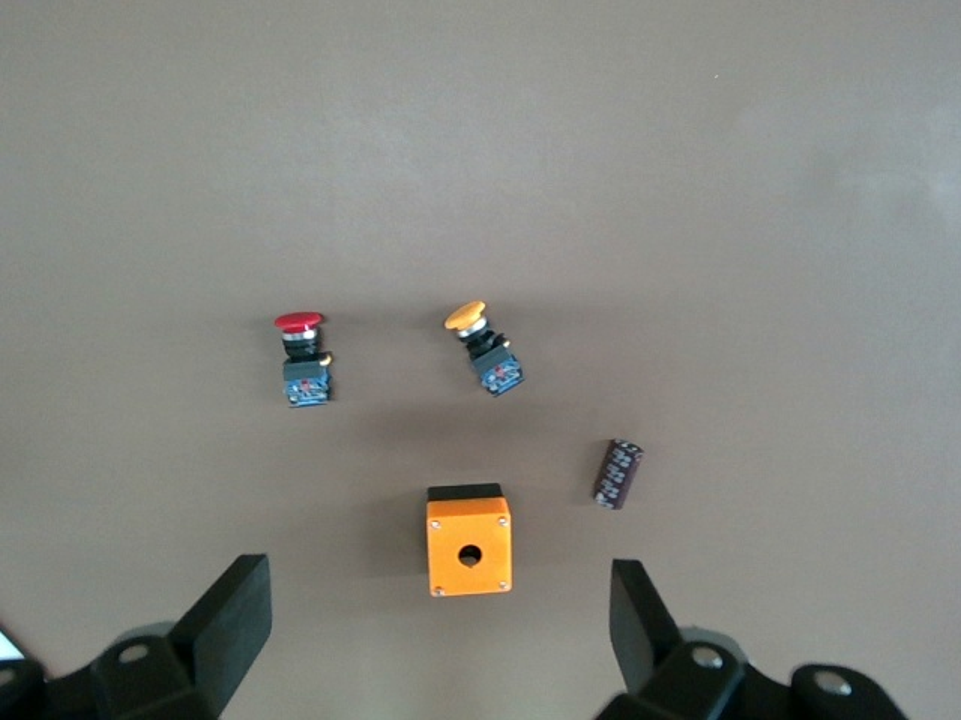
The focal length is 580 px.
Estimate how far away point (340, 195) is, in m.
0.487
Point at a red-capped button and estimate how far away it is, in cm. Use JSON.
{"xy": [295, 323], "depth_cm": 48.4}
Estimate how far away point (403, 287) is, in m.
0.510
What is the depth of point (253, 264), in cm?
49.4
